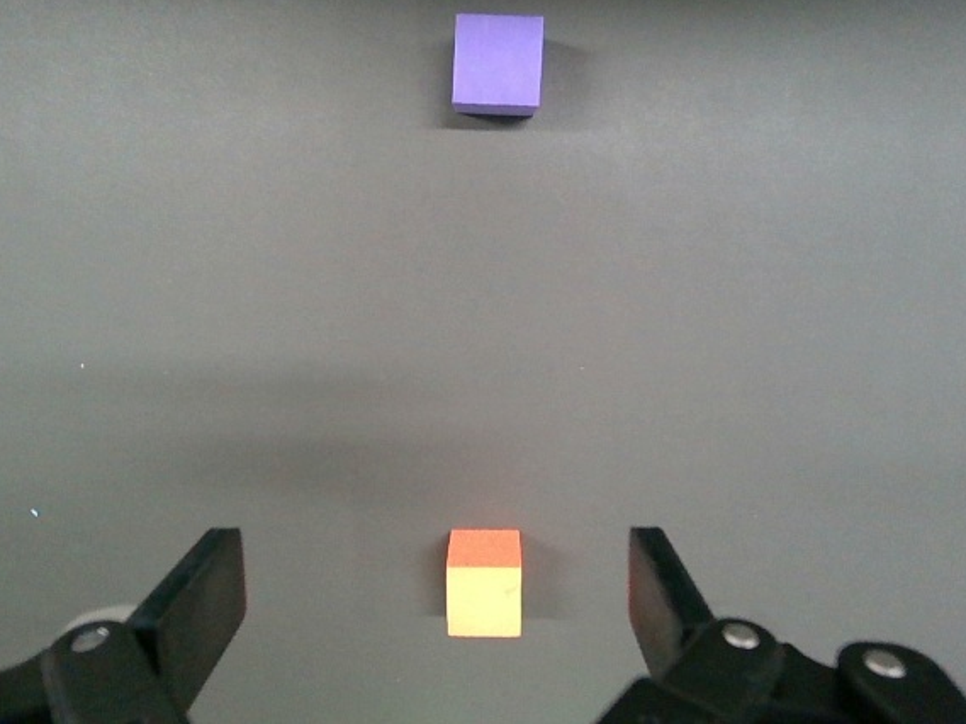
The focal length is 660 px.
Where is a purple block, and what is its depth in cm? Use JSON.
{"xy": [498, 48], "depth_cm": 45.1}
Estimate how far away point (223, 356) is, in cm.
55.8
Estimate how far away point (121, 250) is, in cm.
54.5
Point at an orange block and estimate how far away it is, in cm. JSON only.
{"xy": [483, 554], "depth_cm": 54.0}
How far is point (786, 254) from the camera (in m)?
0.524
